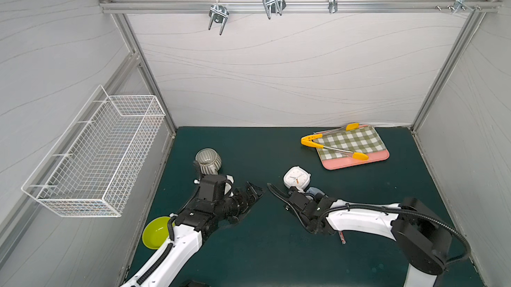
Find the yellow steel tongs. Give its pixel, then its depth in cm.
(308, 140), 115.7 cm
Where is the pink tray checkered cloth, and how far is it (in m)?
(341, 148), 1.158 m
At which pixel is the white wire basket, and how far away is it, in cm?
(95, 167), 69.6 cm
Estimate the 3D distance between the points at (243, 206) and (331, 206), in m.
0.249
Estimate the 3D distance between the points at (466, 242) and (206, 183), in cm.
88.3
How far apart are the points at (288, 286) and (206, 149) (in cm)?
59.9
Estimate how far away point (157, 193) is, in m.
1.016
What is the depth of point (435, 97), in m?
1.112
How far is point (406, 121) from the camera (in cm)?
125.5
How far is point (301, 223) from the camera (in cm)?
70.2
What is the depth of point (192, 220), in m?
0.584
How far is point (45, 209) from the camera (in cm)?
56.9
